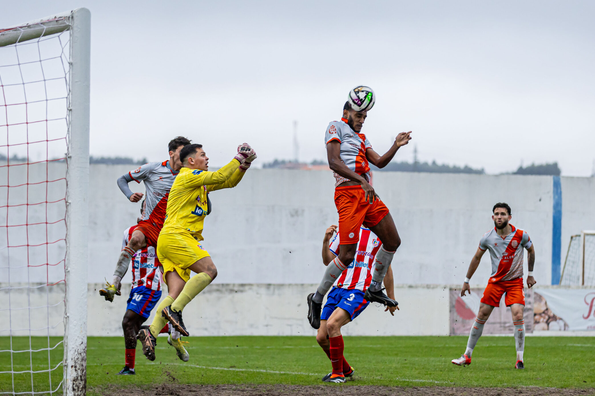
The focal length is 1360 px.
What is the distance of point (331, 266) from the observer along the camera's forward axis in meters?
15.7

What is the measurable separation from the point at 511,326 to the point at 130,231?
19.6 meters

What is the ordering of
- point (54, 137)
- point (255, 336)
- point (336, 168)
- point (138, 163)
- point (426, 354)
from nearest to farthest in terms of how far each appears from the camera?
point (54, 137)
point (336, 168)
point (426, 354)
point (255, 336)
point (138, 163)

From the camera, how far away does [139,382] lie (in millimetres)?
16151

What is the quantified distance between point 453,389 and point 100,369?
7.44 meters

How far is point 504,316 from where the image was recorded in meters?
36.6

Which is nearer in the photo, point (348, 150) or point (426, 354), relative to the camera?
point (348, 150)

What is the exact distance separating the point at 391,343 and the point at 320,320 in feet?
47.5

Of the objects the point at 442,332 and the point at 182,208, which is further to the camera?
the point at 442,332

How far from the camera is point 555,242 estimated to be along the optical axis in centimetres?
5997

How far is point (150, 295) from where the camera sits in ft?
60.6

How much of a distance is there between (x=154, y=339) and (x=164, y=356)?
40.6 feet

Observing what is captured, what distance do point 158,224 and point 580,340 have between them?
17488mm

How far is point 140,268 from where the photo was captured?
18668 millimetres

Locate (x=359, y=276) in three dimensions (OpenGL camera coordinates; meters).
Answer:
(0.75, -0.95, -16.48)

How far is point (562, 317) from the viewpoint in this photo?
37.2 m

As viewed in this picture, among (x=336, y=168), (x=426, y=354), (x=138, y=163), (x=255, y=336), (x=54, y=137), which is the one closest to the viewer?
(x=54, y=137)

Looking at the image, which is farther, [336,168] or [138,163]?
[138,163]

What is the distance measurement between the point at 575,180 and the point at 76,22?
51.7m

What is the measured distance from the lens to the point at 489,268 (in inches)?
2303

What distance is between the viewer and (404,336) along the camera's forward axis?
3743 cm

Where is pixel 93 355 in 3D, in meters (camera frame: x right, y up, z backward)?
(-3.88, -2.99, -25.90)

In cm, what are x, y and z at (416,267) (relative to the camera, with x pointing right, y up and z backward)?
(526, -309, -6001)
